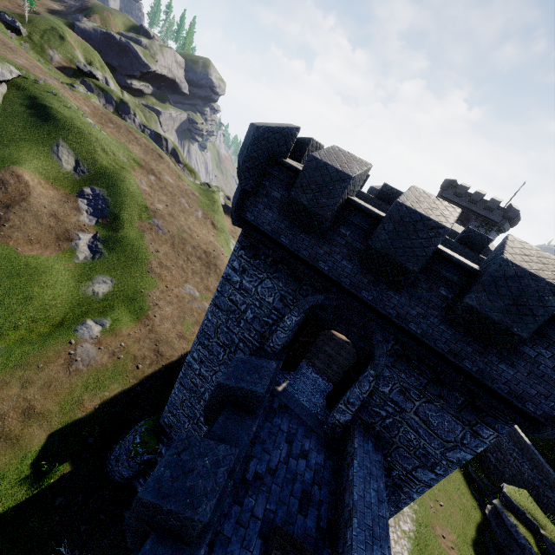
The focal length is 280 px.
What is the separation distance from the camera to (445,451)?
801cm

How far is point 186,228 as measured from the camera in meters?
35.9

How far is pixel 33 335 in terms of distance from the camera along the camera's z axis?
1973 cm

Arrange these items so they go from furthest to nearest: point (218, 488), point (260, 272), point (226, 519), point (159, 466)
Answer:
point (260, 272)
point (226, 519)
point (159, 466)
point (218, 488)

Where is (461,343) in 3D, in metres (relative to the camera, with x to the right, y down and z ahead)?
(4.58, 1.65, 6.89)

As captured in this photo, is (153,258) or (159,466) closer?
(159,466)

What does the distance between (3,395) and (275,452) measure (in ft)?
56.2

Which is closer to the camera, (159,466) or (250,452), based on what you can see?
(159,466)

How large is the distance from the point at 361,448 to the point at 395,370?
2.61 meters

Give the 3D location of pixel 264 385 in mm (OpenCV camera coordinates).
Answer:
(-337, 2897, 7445)

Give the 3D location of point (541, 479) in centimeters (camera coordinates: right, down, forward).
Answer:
(2111, 1619, 2219)

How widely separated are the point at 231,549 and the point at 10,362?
62.5 feet

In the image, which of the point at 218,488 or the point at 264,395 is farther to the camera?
the point at 264,395

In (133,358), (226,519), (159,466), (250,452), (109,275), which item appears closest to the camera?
(159,466)

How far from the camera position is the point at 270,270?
9.55 meters

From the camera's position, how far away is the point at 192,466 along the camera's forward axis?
5316 mm

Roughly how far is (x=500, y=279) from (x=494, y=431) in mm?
4397

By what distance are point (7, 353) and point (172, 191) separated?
28.3 meters

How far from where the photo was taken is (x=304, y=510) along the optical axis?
23.8 feet

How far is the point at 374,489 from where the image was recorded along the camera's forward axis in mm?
7469

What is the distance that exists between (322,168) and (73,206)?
3250 centimetres

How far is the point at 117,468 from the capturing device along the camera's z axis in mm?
14266

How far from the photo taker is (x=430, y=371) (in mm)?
7812
